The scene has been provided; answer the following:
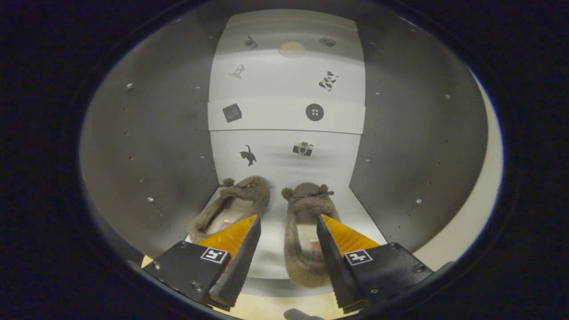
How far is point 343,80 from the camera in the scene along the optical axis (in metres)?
0.25

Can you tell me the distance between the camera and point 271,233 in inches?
9.16

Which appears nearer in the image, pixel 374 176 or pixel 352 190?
pixel 374 176

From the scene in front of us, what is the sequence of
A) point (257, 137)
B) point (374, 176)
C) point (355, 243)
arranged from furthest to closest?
point (257, 137) → point (374, 176) → point (355, 243)

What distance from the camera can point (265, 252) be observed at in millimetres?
191

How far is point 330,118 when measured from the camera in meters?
0.29

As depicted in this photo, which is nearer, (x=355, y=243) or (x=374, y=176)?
(x=355, y=243)

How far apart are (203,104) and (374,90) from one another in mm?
359

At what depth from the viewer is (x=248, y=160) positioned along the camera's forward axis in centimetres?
33.7

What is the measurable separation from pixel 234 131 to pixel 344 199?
320mm

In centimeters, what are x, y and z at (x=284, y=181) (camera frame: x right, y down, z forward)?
(-1.2, 4.6, 36.6)

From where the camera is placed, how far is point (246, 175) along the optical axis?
14.03 inches

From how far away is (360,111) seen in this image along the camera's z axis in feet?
0.93

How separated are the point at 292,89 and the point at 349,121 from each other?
149mm

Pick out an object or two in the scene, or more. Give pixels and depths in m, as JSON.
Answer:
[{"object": "white back wall", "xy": [284, 133], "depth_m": 0.310}]

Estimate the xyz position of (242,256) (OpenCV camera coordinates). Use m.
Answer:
(-0.033, 0.073, 0.080)

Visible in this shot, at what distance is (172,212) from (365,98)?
45.0 centimetres

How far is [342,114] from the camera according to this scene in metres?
0.29
